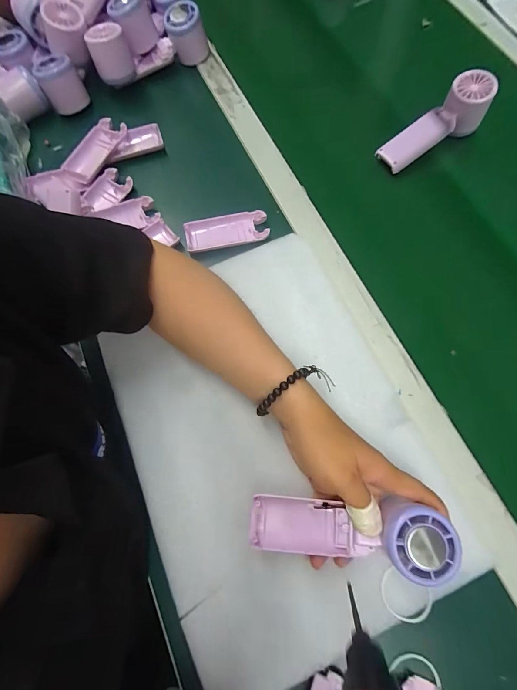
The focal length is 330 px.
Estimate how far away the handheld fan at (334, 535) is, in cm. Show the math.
Edge pixels: (252, 507), (462, 553)
Actual size: about 18.5 cm
Size in pixels = sqrt((462 - 252)^2 + (553 - 507)^2) = 215 px
Depth = focal length * actual size / size in pixels = 330 * 18.5 / 215 = 28.4 cm
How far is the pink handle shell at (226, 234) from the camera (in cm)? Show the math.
Edge pixels: (186, 243), (269, 228)
Actual size: about 11.0 cm
Size in pixels = sqrt((269 - 186)^2 + (243 - 228)^2) = 84 px
Depth = focal length * actual size / size in pixels = 330 * 11.0 / 84 = 43.2 cm
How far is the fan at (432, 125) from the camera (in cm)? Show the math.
Edge pixels: (390, 172), (495, 75)
Actual size: about 19.4 cm
Size in pixels = sqrt((495 - 390)^2 + (172 - 75)^2) = 143 px
Depth = focal length * actual size / size in pixels = 330 * 19.4 / 143 = 44.8 cm
